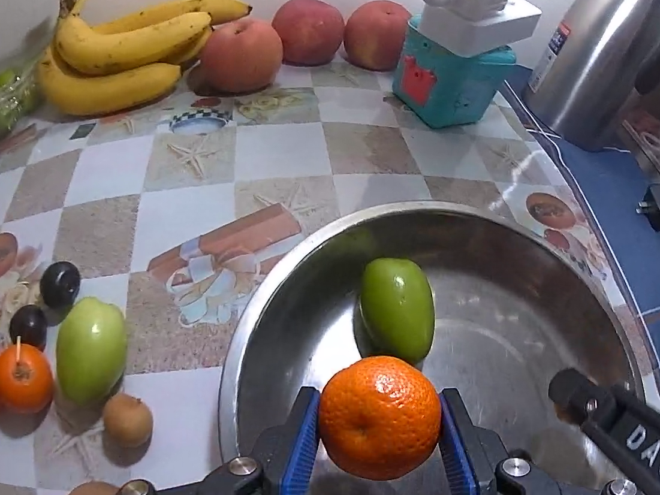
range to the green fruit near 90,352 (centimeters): 13
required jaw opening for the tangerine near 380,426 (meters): 0.04
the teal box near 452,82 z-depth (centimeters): 25
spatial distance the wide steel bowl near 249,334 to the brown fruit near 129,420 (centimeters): 7
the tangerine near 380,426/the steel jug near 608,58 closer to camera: tangerine
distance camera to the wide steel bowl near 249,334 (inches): 6
